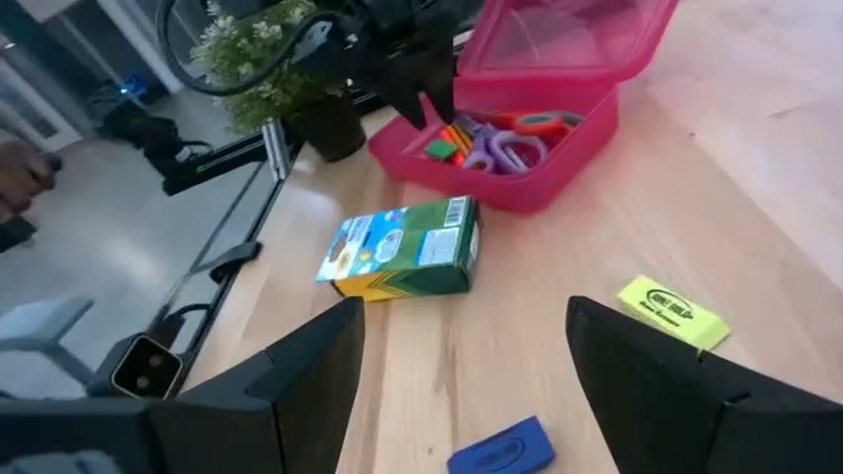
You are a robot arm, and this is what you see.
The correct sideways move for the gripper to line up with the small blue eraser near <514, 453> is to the right.
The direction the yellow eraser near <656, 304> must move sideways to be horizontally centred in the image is left.
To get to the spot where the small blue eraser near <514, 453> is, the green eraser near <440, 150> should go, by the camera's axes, 2.4 centimeters to the right, 18.1 centimeters down and 21.8 centimeters back.
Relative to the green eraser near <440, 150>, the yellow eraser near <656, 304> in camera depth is closer.
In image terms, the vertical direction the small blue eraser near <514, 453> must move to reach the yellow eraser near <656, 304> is up.
